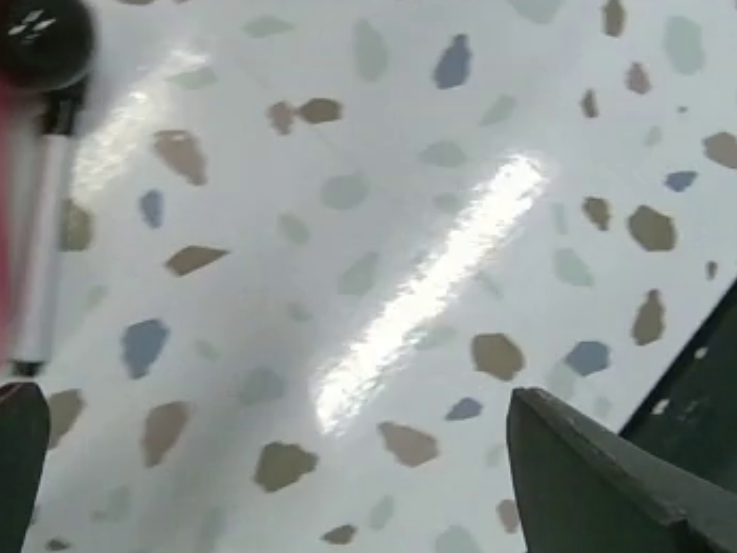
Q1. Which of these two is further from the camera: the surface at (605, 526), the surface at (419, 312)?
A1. The surface at (419, 312)

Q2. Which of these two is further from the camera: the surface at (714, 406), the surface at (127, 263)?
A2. The surface at (714, 406)

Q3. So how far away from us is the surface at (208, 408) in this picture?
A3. 25.3 cm

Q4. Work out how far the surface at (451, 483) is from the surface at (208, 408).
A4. 8.2 cm

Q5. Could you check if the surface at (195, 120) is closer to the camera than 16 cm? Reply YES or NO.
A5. NO

